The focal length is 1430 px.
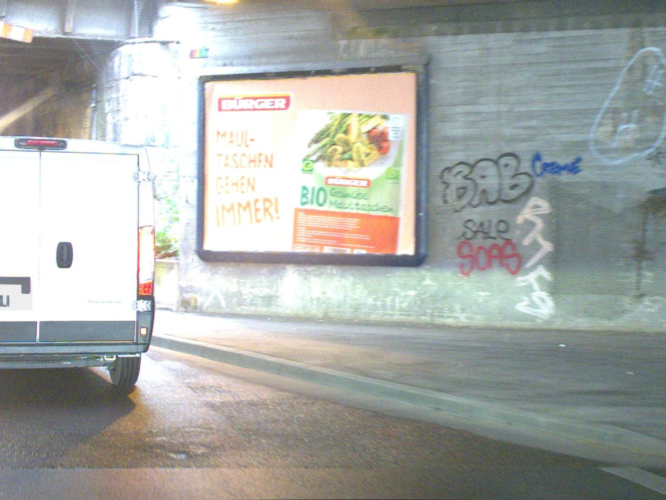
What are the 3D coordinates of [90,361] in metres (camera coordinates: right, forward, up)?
(-2.01, 11.81, -0.91)

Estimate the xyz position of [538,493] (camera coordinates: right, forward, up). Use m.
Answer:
(1.21, 8.37, -1.42)

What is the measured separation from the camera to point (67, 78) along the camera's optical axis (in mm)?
28305

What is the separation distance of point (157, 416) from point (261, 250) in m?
9.72

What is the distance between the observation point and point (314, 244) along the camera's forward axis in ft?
68.1

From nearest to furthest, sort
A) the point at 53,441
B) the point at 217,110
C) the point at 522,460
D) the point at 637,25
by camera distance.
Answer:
the point at 522,460 < the point at 53,441 < the point at 637,25 < the point at 217,110

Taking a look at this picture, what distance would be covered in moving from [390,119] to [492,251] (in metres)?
2.39

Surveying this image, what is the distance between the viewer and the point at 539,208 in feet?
62.4

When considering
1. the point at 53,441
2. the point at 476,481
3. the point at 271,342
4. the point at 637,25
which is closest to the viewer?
the point at 476,481

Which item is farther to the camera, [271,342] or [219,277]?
[219,277]

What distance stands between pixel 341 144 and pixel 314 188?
772 mm

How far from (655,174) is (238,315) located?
264 inches

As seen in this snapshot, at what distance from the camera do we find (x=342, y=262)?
20470 millimetres

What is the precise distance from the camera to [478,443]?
398 inches

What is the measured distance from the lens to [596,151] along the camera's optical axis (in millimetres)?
18603

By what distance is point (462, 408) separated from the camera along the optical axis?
1155cm

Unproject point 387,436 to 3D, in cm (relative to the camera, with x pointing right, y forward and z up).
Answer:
(41, 1061, -138)

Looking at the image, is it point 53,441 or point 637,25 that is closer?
point 53,441

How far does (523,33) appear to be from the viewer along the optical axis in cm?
1912

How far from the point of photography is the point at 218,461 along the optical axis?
9.35m

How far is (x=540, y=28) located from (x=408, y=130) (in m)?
2.33

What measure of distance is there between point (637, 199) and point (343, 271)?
176 inches

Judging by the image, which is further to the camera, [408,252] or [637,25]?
[408,252]
